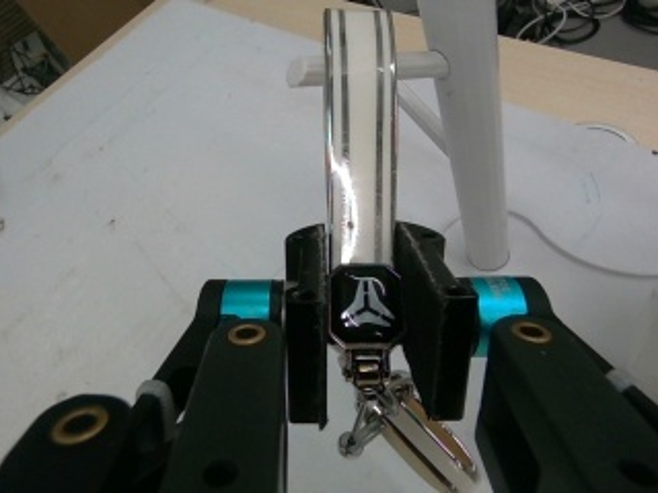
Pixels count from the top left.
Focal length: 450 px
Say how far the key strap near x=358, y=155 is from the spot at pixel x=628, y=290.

Around 16.6 centimetres, point to point.

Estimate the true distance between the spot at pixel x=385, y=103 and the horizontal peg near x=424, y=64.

roughly 4.2 centimetres

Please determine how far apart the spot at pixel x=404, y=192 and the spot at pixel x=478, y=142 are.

Around 12.7 centimetres, point to point.

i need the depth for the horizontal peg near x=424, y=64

The depth is 12.8 centimetres.

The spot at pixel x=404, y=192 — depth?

It's about 28.5 centimetres away.

